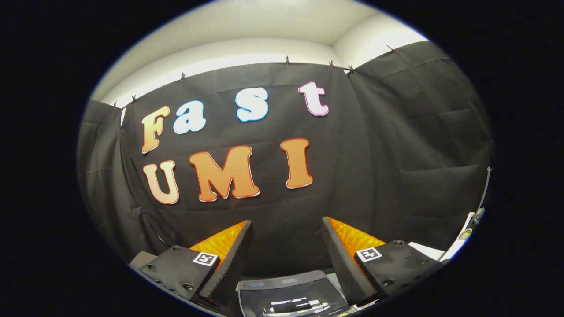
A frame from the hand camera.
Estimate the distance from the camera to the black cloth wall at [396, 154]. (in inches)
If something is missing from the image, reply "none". 30.1 in
